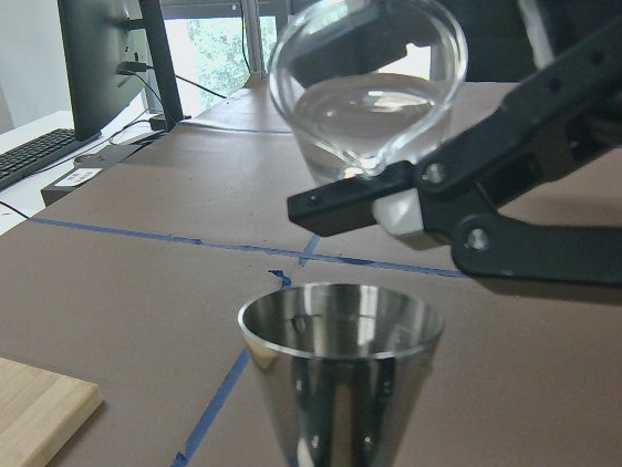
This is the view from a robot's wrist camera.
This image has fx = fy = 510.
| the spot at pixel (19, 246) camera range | 62.3 centimetres |
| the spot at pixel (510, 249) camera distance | 11.6 centimetres |
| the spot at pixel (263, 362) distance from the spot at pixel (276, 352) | 0.8 centimetres |
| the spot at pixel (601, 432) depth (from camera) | 35.3 centimetres |
